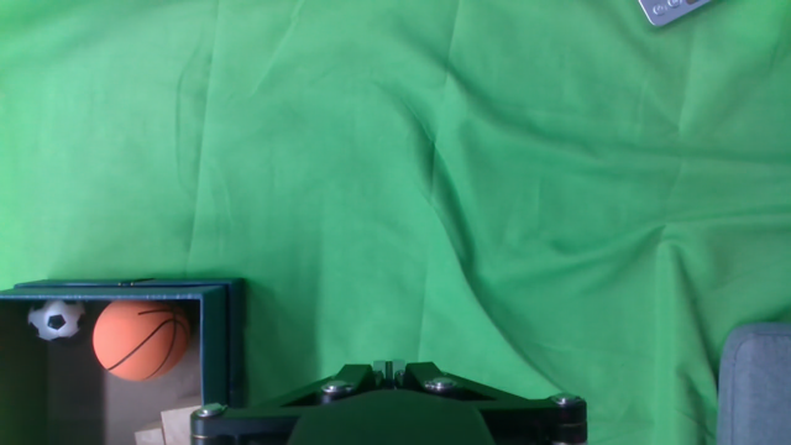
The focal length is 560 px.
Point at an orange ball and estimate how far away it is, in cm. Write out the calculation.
Position in the image: (141, 331)
Endpoints: (141, 300), (141, 380)
Apparent span = 380 - 300 = 80 px
Physical span ≈ 5.0 cm
Depth = focal length × physical span / apparent span = 560 × 5.0 / 80 = 35.0 cm
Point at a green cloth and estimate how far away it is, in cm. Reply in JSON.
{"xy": [478, 177], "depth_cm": 42.5}
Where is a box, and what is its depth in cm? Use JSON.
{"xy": [69, 403], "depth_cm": 41.8}
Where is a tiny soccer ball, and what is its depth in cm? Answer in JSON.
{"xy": [56, 315], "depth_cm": 37.5}
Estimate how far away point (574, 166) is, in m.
0.425
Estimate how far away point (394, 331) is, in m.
0.424
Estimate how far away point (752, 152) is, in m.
0.426
